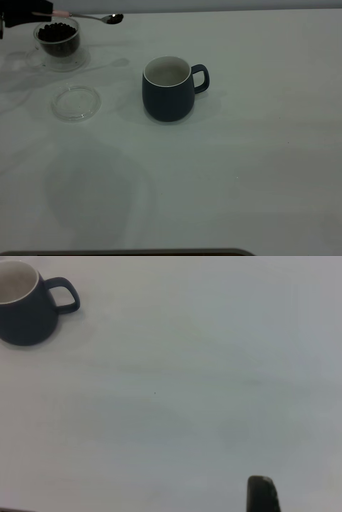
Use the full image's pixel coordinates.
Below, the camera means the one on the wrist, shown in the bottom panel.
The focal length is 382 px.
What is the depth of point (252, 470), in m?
0.48
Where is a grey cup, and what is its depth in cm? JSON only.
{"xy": [28, 304], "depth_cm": 49.1}
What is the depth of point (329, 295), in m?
0.63
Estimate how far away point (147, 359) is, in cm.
55.2
